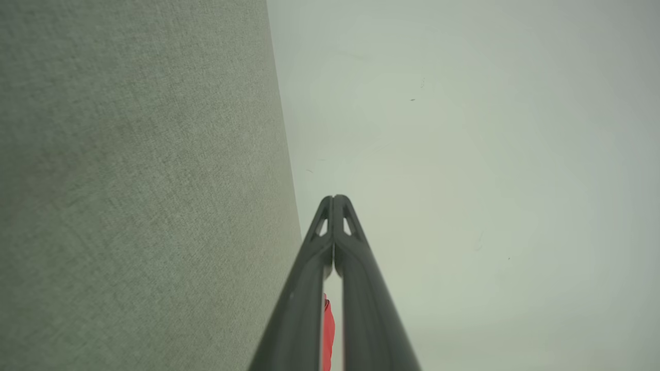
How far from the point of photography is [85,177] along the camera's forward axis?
0.125 m

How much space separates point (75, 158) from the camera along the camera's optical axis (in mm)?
119

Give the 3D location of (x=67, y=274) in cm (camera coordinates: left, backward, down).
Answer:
(13.1, -11.6, 3.9)

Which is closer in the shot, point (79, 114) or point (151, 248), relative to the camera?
point (79, 114)

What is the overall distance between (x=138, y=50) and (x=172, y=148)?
6.2 centimetres

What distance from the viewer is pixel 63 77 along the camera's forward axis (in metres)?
0.111

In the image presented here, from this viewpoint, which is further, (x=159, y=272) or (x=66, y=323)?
(x=159, y=272)

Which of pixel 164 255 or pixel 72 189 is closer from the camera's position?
pixel 72 189

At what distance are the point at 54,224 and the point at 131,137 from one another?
64 mm

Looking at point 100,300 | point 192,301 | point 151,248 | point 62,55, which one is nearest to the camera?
point 62,55

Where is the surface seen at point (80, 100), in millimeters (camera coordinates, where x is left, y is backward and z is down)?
(129, -120, -49)

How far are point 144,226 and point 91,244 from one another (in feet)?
0.114

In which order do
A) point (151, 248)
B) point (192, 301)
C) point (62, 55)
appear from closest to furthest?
point (62, 55)
point (151, 248)
point (192, 301)

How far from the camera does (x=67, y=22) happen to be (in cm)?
11.0

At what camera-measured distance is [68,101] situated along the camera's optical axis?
114 millimetres

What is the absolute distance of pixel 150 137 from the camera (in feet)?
0.528

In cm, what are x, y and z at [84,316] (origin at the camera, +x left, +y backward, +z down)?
(13.0, -12.3, 6.3)

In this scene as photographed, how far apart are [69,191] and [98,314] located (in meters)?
0.069

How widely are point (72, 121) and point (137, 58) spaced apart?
0.057 m

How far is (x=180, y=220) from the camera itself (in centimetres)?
18.4

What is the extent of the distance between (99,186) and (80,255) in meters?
0.037

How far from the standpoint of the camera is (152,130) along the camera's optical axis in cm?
16.2

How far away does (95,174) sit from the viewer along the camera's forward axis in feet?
0.424
